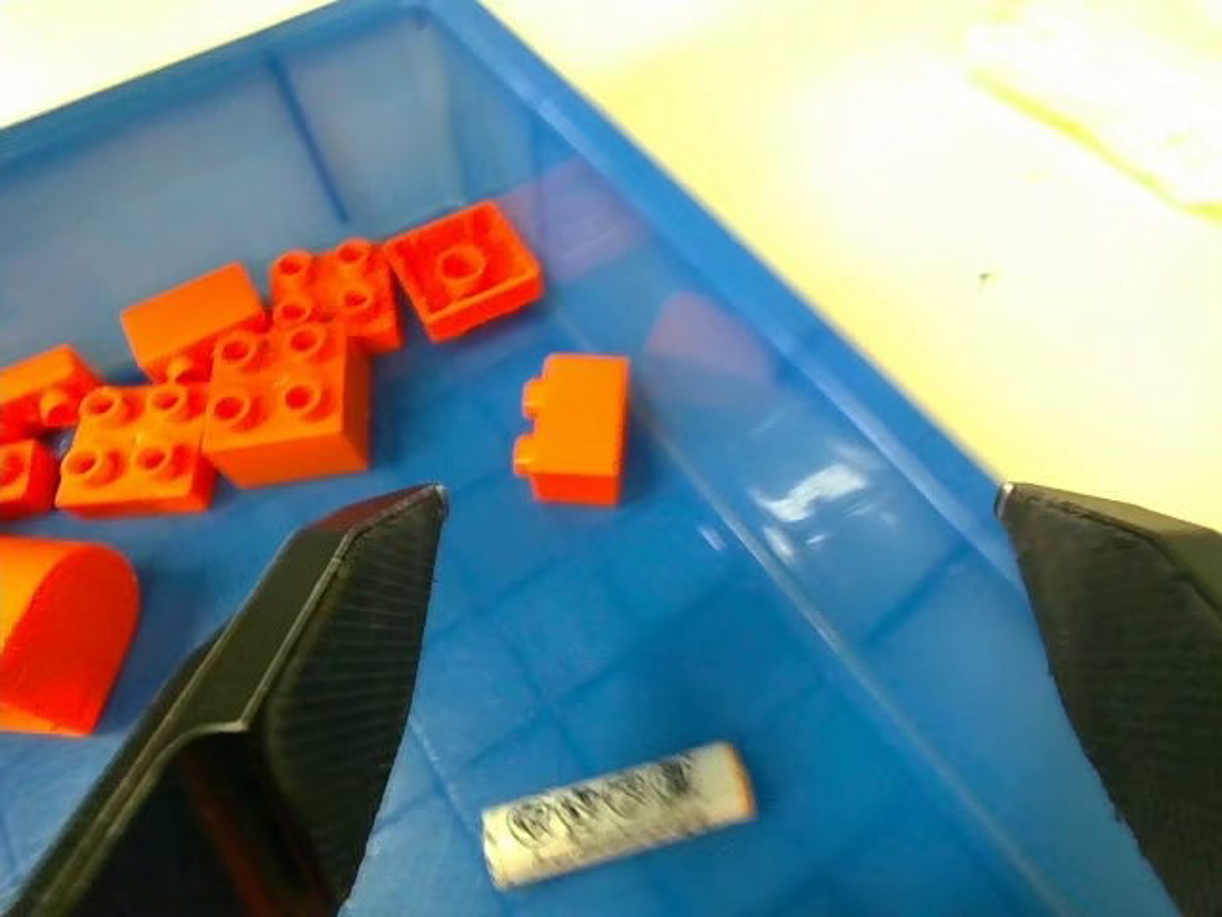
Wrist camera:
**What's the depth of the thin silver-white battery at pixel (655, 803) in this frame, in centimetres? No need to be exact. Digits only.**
14

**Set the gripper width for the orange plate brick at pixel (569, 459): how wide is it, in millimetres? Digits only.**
20

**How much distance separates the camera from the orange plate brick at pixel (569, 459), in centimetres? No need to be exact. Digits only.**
16

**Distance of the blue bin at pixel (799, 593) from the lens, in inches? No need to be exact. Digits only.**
6

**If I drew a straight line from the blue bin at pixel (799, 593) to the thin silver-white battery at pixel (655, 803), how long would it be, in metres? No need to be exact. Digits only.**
0.05

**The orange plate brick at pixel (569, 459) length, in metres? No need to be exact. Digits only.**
0.03

